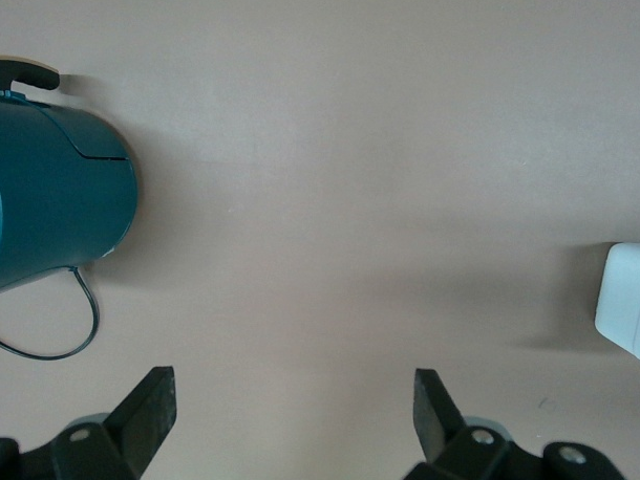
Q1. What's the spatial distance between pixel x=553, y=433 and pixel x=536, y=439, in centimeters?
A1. I get 2.8 centimeters.

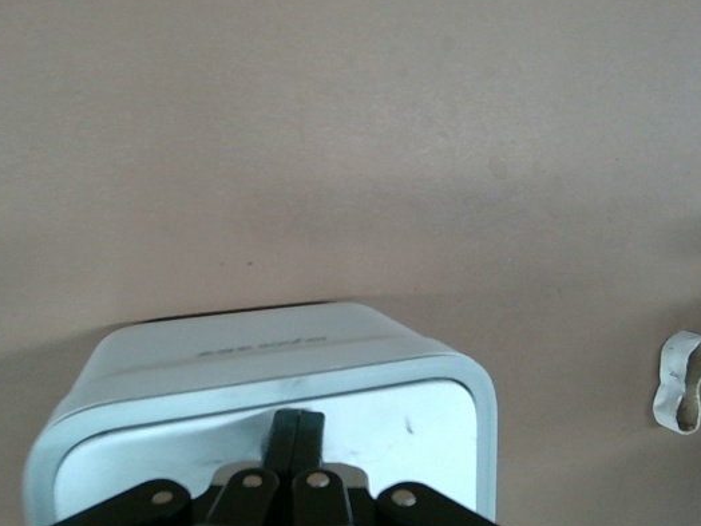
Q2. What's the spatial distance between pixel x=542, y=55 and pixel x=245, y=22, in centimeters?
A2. I get 16.6 centimeters.

